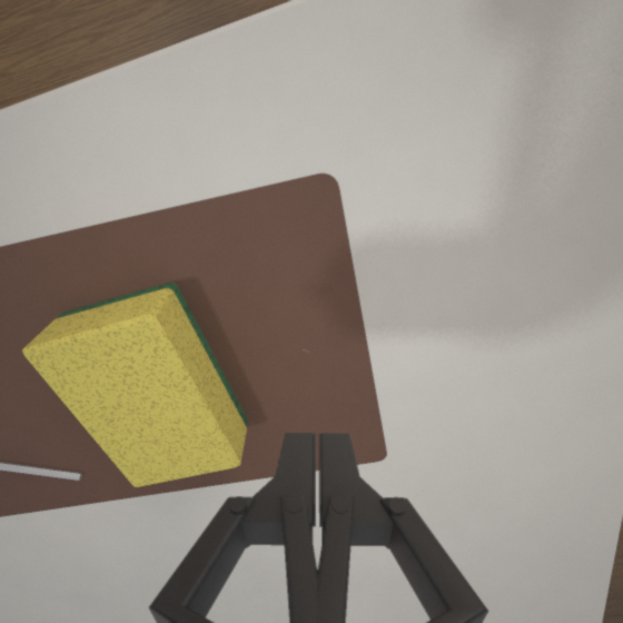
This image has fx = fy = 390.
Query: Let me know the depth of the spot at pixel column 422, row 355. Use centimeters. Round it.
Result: Approximately 23 centimeters.
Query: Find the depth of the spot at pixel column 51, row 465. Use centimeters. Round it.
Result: Approximately 28 centimeters.
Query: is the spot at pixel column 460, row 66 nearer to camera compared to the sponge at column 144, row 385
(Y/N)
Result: Y.
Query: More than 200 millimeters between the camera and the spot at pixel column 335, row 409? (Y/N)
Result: Y.
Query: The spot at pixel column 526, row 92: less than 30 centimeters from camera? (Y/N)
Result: Y.
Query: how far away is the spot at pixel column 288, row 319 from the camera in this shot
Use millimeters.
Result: Approximately 220 millimeters.
